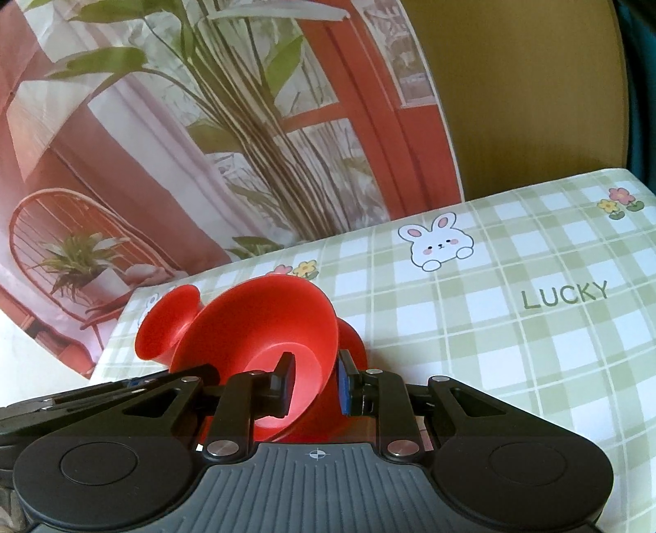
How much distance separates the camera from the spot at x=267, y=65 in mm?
281 millimetres
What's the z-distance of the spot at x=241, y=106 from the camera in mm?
322 millimetres
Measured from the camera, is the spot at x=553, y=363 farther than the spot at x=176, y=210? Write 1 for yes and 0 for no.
0
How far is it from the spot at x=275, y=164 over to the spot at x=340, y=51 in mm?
176 millimetres
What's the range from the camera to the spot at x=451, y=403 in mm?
72 millimetres
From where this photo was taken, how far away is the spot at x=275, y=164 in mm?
391 millimetres
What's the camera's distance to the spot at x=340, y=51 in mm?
264 millimetres
